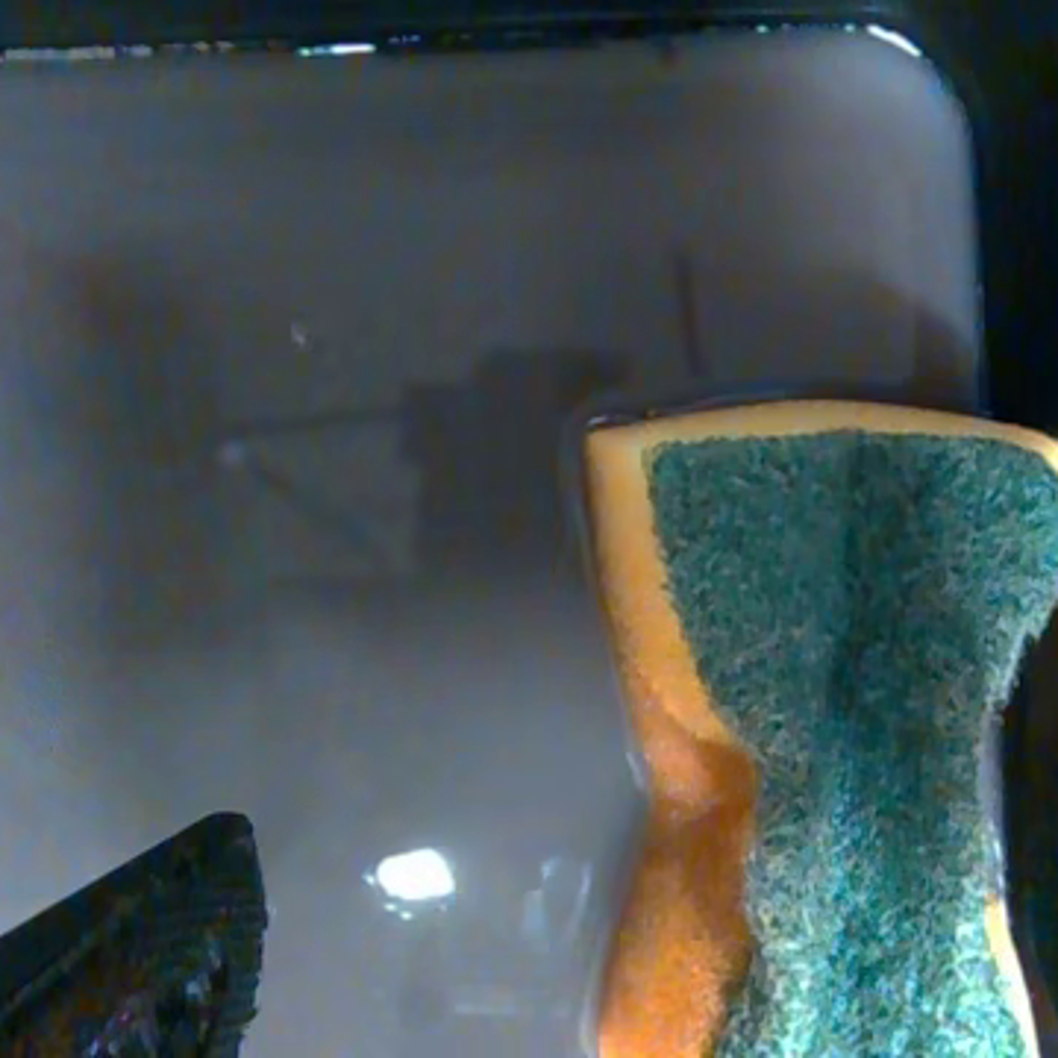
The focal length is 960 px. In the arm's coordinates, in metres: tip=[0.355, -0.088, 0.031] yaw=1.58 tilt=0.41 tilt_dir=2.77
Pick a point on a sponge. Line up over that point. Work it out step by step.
Sponge: at (830, 533)
Going straight down, the gripper lands at: (598, 752)
Offset right in the picture ≈ 0.022 m
Offset up in the picture ≈ 0.034 m
Picture right, in the arm's axes = (cos(yaw), sin(yaw)) = (cos(1.58), sin(1.58)) = (-0.009, 1.000)
Picture up, in the arm's axes = (-sin(yaw), cos(yaw)) = (-1.000, -0.009)
Move = offset right · picture right + offset up · picture up = 0.022 · (-0.009, 1.000) + 0.034 · (-1.000, -0.009) = (-0.034, 0.022) m
Goal = tip + move = (0.355, -0.088) + (-0.034, 0.022) = (0.321, -0.066) m
Distance to move = √((-0.034)² + 0.022²) = 0.040 m
Lined up already (within 0.02 m)? 0.040 ≥ 0.02, so no
